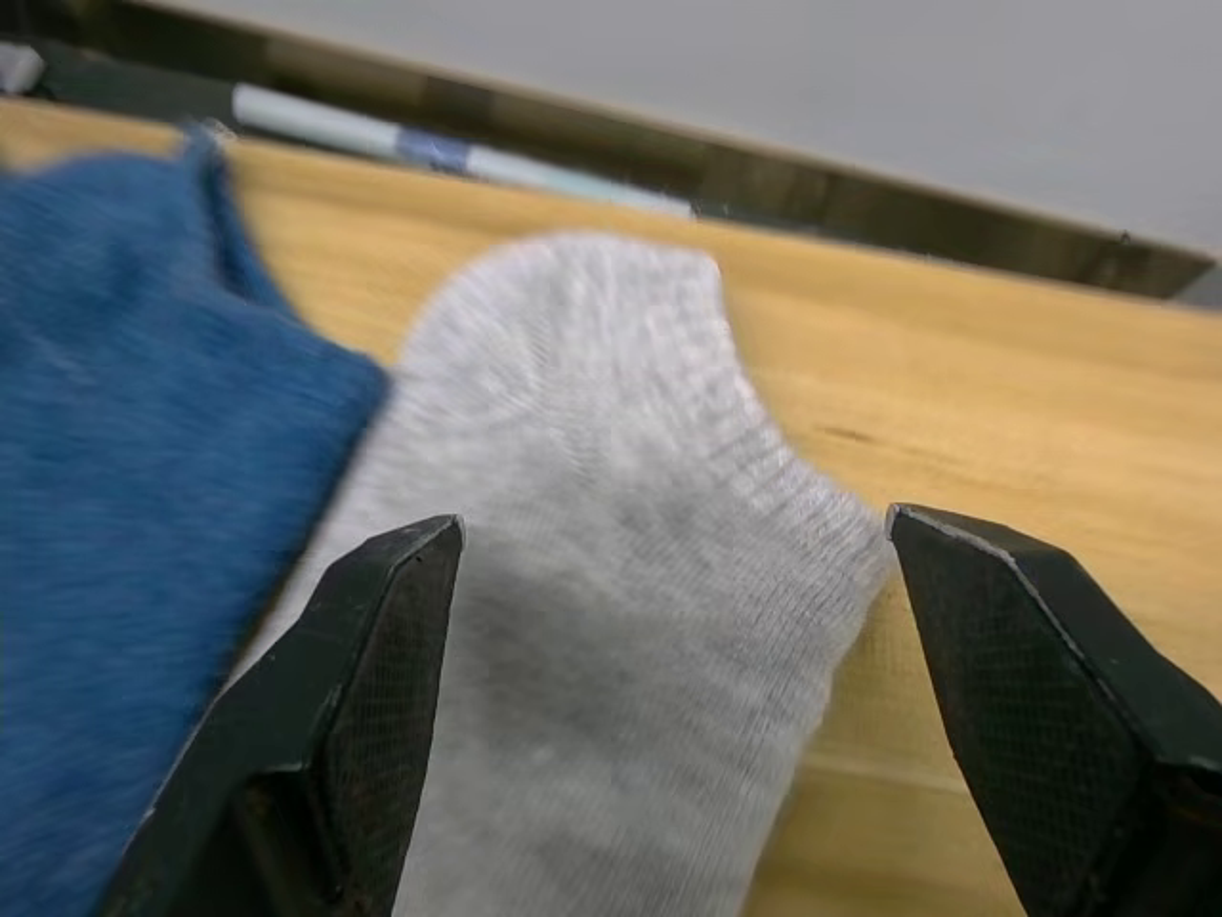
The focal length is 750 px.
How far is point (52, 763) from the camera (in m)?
0.095
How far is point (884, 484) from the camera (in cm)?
12.6
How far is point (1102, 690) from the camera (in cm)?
6.3
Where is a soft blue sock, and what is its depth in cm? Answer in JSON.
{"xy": [180, 421], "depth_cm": 11.5}
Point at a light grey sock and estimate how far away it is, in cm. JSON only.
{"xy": [669, 583], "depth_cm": 10.6}
